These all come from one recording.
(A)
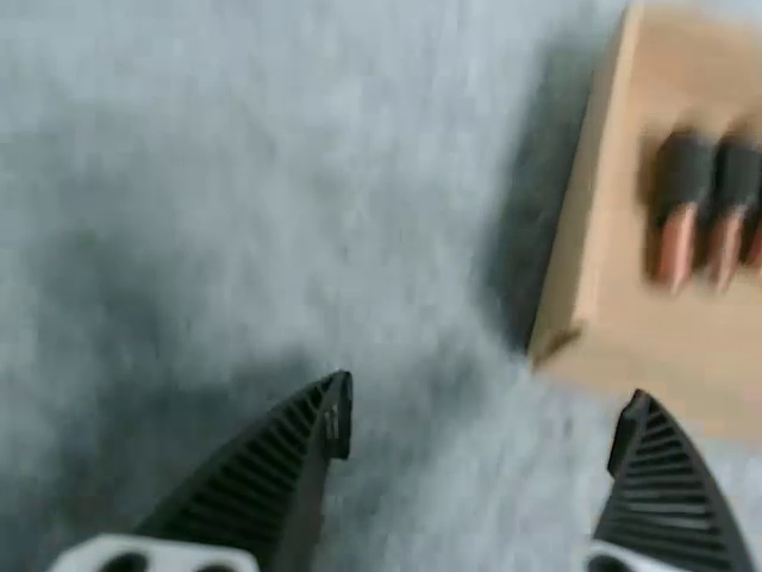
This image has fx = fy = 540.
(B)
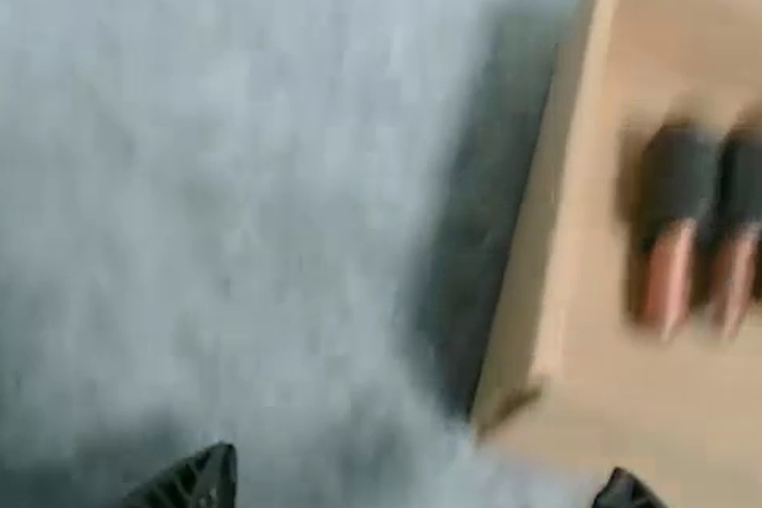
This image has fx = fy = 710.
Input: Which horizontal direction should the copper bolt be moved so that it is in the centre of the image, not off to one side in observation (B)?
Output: Left
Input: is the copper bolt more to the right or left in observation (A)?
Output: Right
